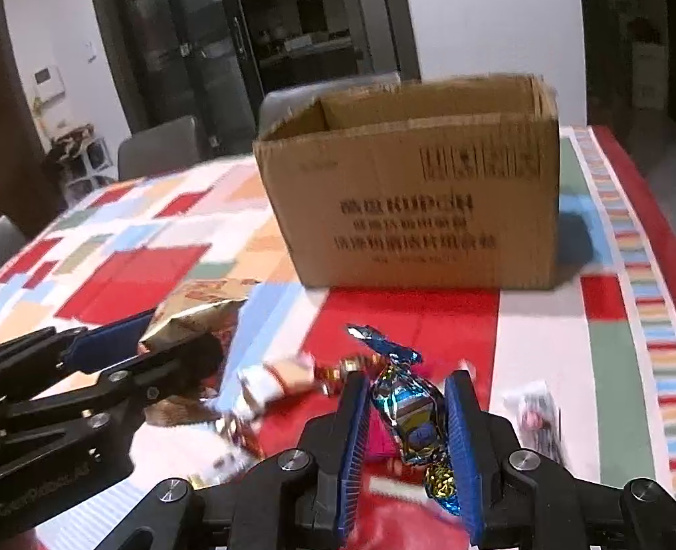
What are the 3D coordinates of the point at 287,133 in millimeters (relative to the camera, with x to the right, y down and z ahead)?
(-50, -130, 365)

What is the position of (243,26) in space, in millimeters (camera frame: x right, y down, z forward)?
(-453, -1063, 1522)

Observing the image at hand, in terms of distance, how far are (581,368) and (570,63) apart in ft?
4.303

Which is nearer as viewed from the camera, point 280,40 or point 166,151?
point 166,151

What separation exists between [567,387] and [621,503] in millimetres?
208

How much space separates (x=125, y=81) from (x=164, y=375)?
2.290 metres

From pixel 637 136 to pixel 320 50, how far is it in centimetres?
261.3

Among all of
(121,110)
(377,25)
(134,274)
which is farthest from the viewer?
(121,110)

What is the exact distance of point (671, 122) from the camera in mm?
2243

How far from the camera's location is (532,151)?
0.237m

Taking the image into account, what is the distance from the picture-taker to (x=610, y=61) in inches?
98.67

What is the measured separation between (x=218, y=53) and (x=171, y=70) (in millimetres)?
325

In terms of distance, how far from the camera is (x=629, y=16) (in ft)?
7.528

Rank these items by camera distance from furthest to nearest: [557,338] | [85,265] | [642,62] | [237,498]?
[642,62]
[85,265]
[557,338]
[237,498]

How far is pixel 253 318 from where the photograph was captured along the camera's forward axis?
15.31 inches

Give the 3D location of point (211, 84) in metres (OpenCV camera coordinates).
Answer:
(-0.641, -0.904, 1.768)

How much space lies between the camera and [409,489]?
209 mm

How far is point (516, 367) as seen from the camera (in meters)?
0.261

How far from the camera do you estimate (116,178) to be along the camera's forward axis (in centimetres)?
201.7

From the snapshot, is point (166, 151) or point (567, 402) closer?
point (567, 402)

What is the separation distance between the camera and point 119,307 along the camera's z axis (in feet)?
1.594

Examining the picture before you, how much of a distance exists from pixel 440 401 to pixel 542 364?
188 mm
